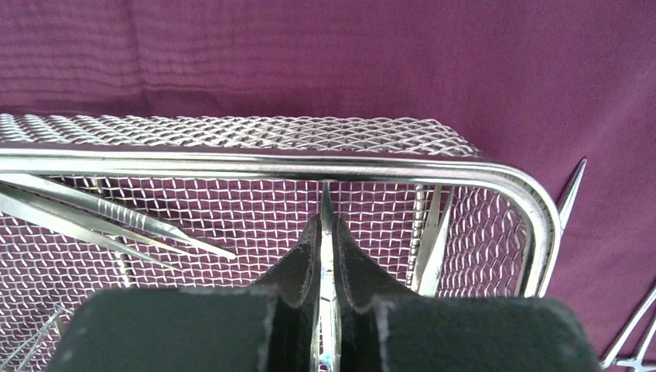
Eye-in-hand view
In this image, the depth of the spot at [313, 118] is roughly 14 centimetres.
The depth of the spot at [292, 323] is 4 centimetres.
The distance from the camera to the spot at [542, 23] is 12 centimetres.
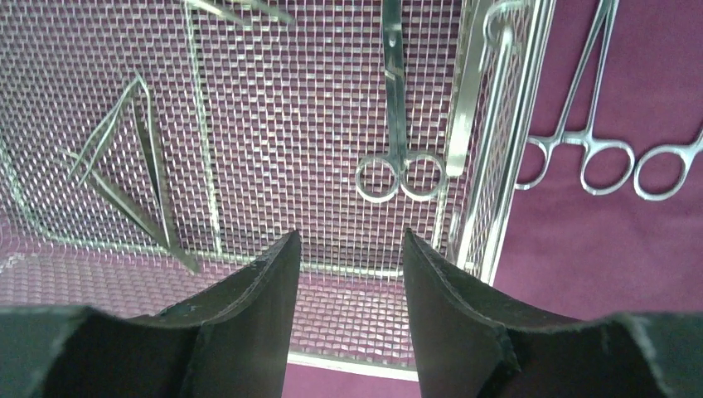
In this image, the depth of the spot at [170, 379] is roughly 5 centimetres.
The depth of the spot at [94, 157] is 24 centimetres.
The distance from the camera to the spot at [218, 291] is 9 centimetres.
